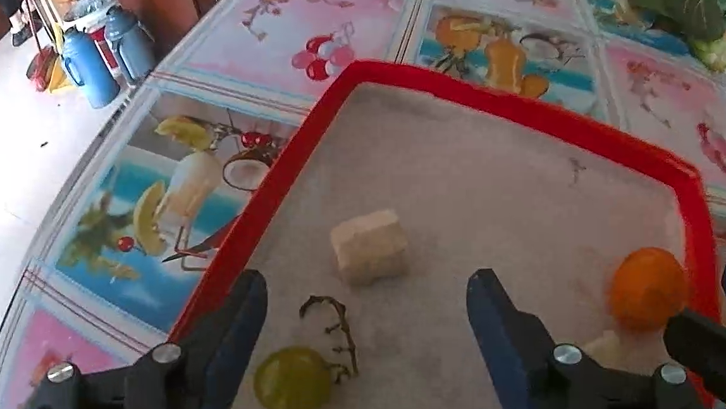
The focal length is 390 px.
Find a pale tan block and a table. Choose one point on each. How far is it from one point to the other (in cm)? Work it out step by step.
Pale tan block: at (370, 254), depth ≈ 13.9 cm
Table: at (269, 37), depth ≈ 24.8 cm
Difference in the image plane ≈ 14.0 cm
Depth difference = 24.8 - 13.9 = 10.9 cm
Straight-line distance = √(difference in the image plane² + depth difference²) = √(14.0² + 10.9²) = 17.7 cm
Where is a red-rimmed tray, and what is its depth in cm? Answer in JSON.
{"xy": [609, 135], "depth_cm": 16.3}
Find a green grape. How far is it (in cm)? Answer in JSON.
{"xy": [292, 378], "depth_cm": 11.3}
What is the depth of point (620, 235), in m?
0.159
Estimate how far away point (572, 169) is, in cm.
18.2
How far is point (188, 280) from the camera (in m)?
0.154
